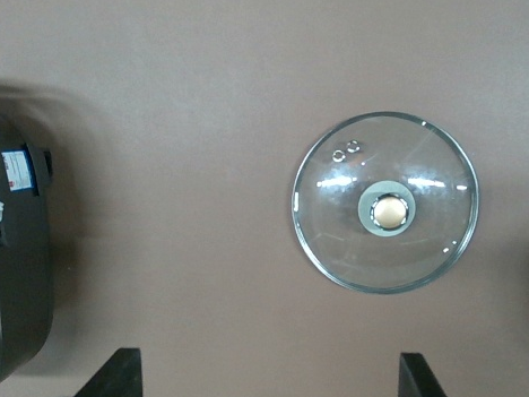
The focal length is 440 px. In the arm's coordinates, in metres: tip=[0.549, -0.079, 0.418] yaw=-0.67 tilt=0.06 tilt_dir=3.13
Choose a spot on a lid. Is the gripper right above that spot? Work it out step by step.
Lid: pixel (387, 189)
Spot straight below the gripper: (307, 217)
Gap right in the picture: about 0.099 m
Gap up in the picture: about 0.038 m
Picture right, in the arm's axes = (cos(yaw), sin(yaw)) = (cos(-0.67), sin(-0.67)) = (0.784, -0.621)
Picture up, in the arm's axes = (-sin(yaw), cos(yaw)) = (0.621, 0.784)
Move = gap right * picture right + gap up * picture up = 0.099 * (0.784, -0.621) + 0.038 * (0.621, 0.784) = (0.101, -0.032) m
Goal = tip + move = (0.549, -0.079) + (0.101, -0.032) = (0.650, -0.111) m
Length of the move = sqrt(0.101^2 + (-0.032)^2) = 0.106 m
Lined up (within 0.02 m)? 0.106 >= 0.02, so no
